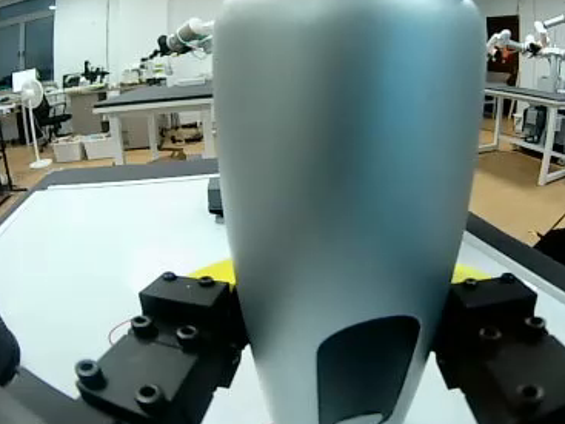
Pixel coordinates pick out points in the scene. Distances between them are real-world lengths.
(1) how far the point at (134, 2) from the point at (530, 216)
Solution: 547 centimeters
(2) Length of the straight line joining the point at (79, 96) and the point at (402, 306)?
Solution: 428 centimeters
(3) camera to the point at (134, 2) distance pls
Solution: 382 centimeters
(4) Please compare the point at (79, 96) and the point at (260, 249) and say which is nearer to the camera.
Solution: the point at (260, 249)
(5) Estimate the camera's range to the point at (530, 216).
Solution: 172 centimeters
